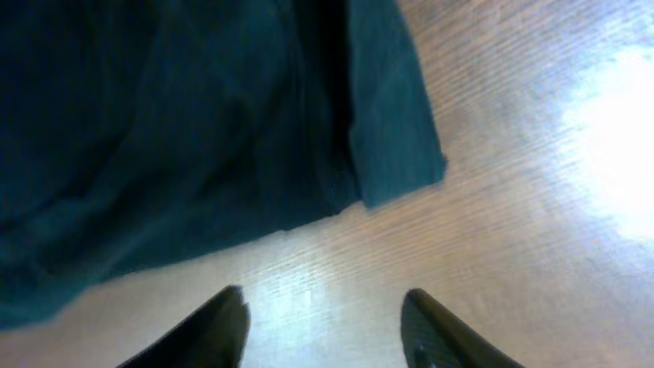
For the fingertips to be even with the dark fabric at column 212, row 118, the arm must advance 46 millimeters.
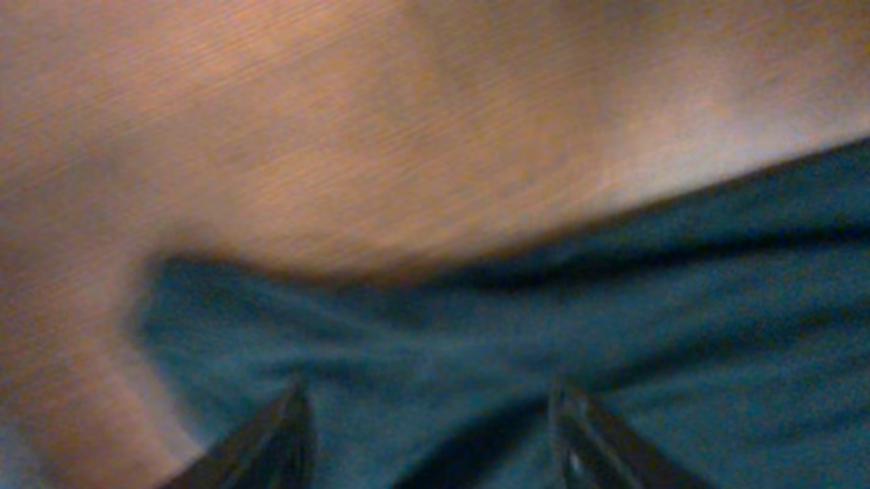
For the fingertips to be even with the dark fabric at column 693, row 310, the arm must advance 95 millimeters.
